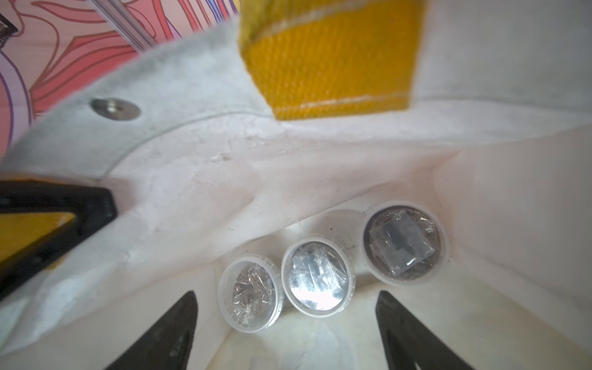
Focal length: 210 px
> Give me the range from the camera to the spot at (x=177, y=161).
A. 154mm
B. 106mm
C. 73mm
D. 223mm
B
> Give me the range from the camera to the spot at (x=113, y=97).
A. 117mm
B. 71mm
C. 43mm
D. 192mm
B
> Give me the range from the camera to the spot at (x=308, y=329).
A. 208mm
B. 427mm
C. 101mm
A
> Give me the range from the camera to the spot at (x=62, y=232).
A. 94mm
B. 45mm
A
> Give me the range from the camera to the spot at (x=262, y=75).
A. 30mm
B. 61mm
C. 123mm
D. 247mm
B
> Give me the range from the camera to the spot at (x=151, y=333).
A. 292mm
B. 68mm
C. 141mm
B
